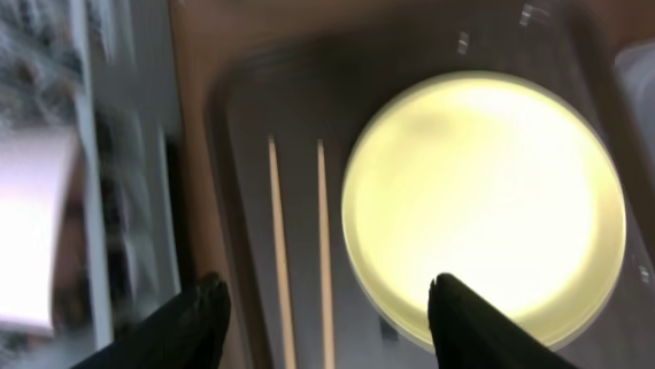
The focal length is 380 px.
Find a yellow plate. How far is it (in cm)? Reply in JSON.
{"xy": [485, 201], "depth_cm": 26.6}
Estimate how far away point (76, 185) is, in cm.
18.3
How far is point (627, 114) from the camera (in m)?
0.263
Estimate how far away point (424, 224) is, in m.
0.266
